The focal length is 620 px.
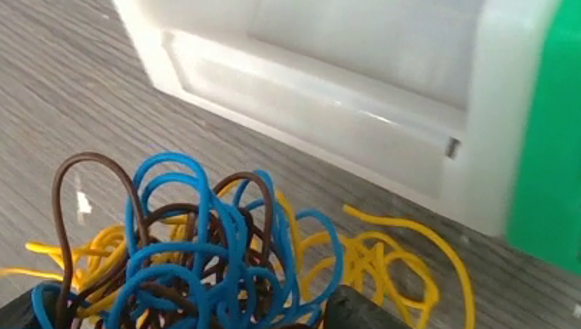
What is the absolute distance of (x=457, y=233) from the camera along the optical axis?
0.190 m

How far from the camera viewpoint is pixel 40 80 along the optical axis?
289 millimetres

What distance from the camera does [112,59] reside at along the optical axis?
0.264m

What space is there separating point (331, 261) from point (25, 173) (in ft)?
0.571

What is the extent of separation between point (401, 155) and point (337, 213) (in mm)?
57

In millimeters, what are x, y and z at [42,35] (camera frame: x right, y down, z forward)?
(-119, -62, 289)

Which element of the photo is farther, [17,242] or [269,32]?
[17,242]

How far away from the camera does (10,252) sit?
0.299 meters

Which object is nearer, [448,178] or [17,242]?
[448,178]

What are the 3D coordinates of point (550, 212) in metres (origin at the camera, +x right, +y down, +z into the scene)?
(0.053, 0.010, 0.135)

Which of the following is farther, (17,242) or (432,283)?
(17,242)

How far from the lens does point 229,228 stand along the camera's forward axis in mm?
133

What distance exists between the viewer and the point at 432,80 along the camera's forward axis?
0.193 metres

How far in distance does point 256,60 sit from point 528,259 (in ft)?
0.306

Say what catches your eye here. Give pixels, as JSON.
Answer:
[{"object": "cables", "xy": [206, 259]}, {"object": "white bin", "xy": [349, 59]}]

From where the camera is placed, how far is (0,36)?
1.005 feet

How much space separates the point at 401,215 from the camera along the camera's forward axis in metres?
0.198

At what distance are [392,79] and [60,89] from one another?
16.1cm
